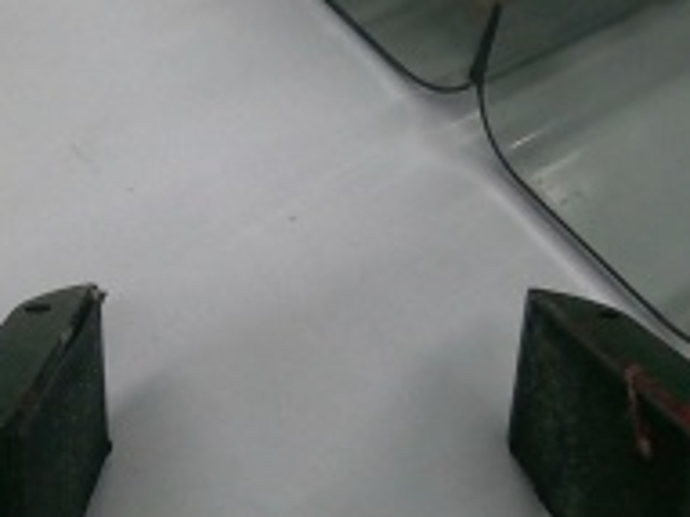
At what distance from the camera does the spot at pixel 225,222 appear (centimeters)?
The depth is 12.4cm.
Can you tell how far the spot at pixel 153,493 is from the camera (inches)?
Estimated at 3.9in.
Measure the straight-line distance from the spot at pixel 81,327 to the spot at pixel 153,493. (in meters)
That's roughly 0.029m.
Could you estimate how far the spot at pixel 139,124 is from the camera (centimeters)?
Around 13.4cm.
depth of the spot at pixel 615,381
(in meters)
Approximately 0.078m.
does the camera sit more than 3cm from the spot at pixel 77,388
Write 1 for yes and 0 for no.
1
